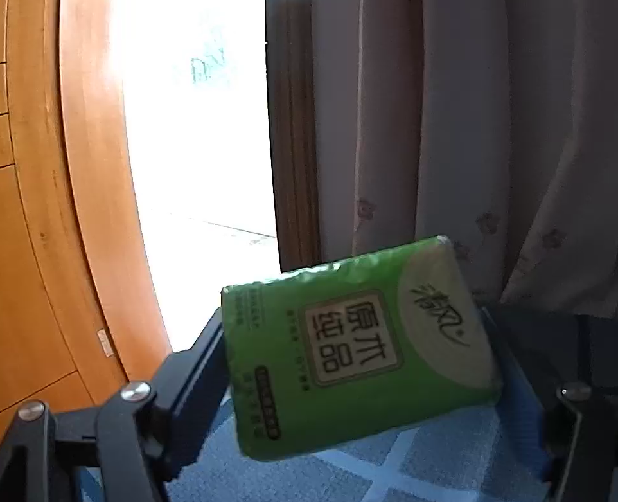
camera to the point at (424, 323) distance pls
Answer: That's 9.7 centimeters.
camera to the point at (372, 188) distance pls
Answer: That's 32.2 centimeters.
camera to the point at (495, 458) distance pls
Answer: That's 17.6 centimeters.
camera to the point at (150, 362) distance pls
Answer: That's 123.5 centimeters.
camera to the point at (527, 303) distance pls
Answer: That's 30.0 centimeters.
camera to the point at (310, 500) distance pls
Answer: That's 17.0 centimeters.
